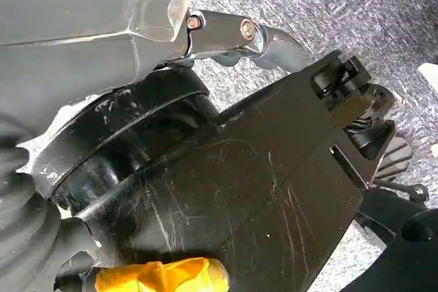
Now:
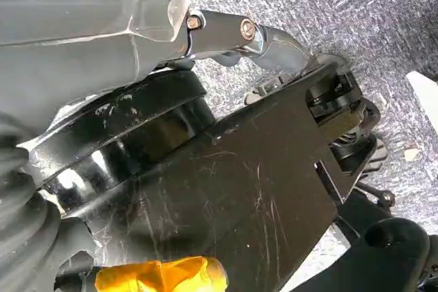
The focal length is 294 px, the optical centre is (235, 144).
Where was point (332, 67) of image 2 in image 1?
[334, 54]
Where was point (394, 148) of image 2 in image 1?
[418, 145]
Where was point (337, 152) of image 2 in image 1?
[355, 140]
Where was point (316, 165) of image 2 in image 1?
[332, 150]
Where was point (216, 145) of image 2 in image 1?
[222, 133]
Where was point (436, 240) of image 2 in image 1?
out of view
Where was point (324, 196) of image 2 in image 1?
[345, 181]
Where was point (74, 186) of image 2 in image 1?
[81, 188]
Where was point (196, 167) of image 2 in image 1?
[202, 156]
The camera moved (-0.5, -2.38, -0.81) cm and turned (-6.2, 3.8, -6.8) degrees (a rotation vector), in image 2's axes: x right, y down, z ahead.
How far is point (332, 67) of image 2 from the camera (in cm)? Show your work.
Match in image 1: (334, 54)
Lens distortion: small
With the camera's turn undone = (334, 54) rotated by (6.2, -3.8, 6.8) degrees = (328, 32)
Disparity in y = 32 - 67 = -35 px
Pixels from centre = 32 - 144 = -112 px
Depth = (focal length * move down - pixels from centre * move ahead) / disparity = (294 * (-2.38) - (-112) * (-0.81)) / (-35) = (-699.72 - 90.72) / (-35) = -790.44 / (-35) = 22.6 cm
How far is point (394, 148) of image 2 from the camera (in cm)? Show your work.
Match in image 1: (418, 145)
Lens distortion: small
With the camera's turn undone = (418, 145) rotated by (6.2, -3.8, 6.8) degrees = (393, 134)
Disparity in y = 134 - 148 = -14 px
Pixels from centre = 134 - 144 = -10 px
Depth = (focal length * move down - pixels from centre * move ahead) / disparity = (294 * (-2.38) - (-10) * (-0.81)) / (-14) = (-699.72 - 8.1) / (-14) = -707.82 / (-14) = 50.6 cm
